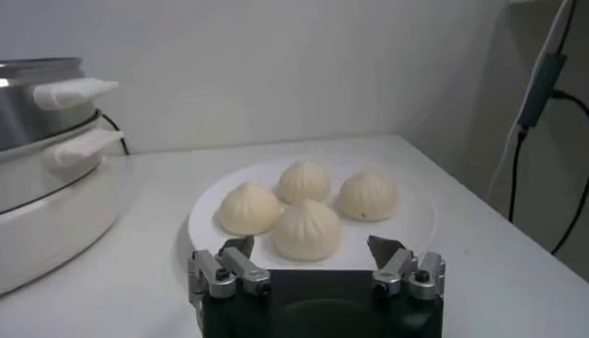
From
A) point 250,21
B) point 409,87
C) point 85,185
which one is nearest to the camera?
point 85,185

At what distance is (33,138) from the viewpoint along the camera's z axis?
0.29m

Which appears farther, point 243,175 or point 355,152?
point 355,152

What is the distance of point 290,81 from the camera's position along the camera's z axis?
0.64 m

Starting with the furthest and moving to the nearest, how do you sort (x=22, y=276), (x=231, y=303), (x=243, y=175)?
(x=243, y=175) → (x=22, y=276) → (x=231, y=303)

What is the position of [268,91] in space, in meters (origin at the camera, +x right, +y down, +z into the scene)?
(-0.064, -0.170, 0.647)

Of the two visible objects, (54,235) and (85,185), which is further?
(85,185)

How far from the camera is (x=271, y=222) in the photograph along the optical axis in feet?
1.24

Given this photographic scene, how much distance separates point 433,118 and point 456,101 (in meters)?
0.06

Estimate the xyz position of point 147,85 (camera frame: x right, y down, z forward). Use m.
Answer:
(-0.315, -0.177, 0.629)

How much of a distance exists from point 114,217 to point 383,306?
41.1 cm

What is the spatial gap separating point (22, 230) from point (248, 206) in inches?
8.91

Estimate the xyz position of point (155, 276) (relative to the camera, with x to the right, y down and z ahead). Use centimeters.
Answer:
(-15.9, 11.8, 33.4)

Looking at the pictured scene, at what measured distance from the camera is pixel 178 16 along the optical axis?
57.9 centimetres

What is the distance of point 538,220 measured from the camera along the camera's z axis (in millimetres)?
790

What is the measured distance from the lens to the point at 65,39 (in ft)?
1.93

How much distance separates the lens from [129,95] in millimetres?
635

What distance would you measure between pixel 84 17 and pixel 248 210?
53.3cm

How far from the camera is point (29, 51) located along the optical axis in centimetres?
59.5

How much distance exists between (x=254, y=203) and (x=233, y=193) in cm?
3.4

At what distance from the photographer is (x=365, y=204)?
0.37 meters

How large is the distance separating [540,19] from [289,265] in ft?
2.36
